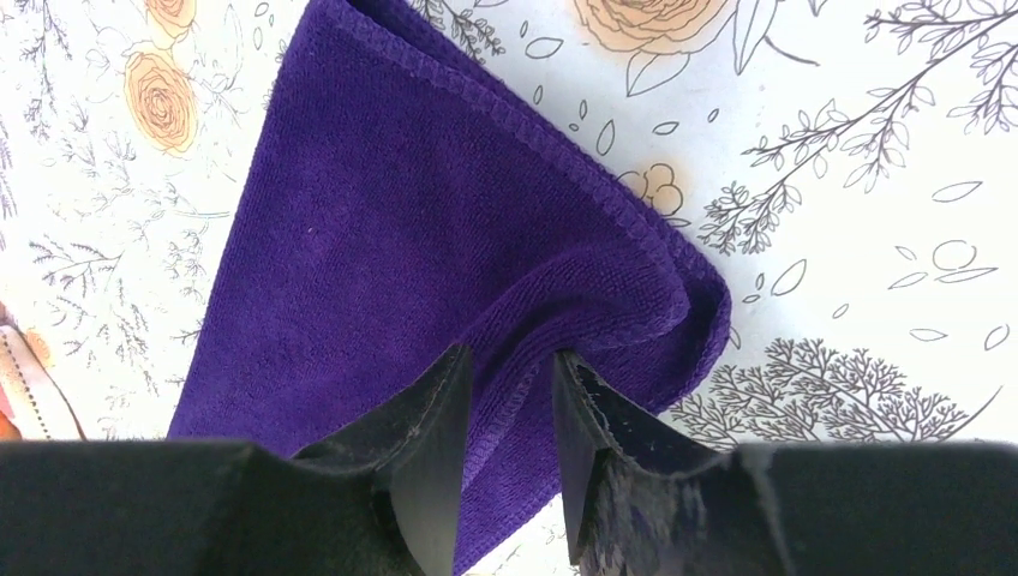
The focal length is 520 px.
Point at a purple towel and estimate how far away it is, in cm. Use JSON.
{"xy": [436, 231], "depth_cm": 15.5}
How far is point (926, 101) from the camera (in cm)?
10.4
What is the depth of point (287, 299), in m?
0.188
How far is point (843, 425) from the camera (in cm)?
13.5
